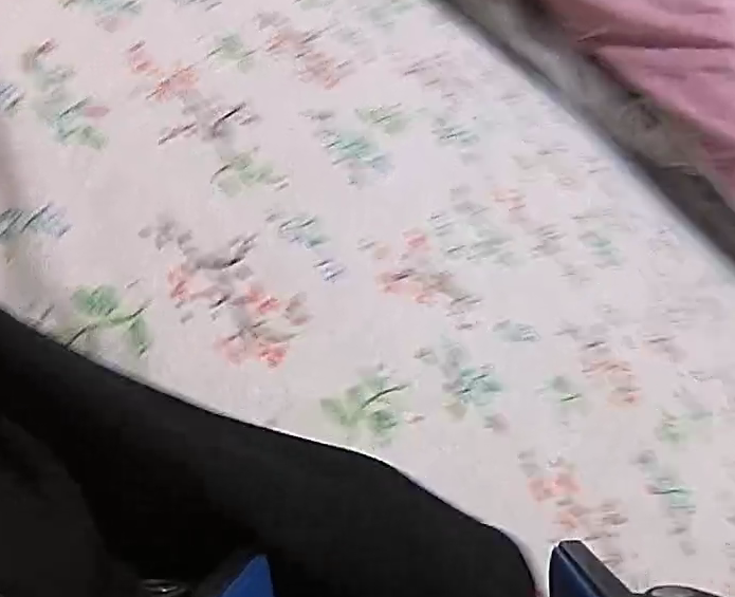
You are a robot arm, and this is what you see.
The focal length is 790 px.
When the spot at (388, 194) and the spot at (63, 418) are compared by camera distance, the farther is the spot at (388, 194).
Depth comparison of the spot at (171, 42) and the spot at (518, 143): the farther is the spot at (518, 143).
The spot at (233, 174) sits 242 millimetres from the camera.
In this image, the depth of the spot at (388, 131) is roughly 343 millimetres.
Looking through the camera, the spot at (215, 142) is about 247 millimetres away.
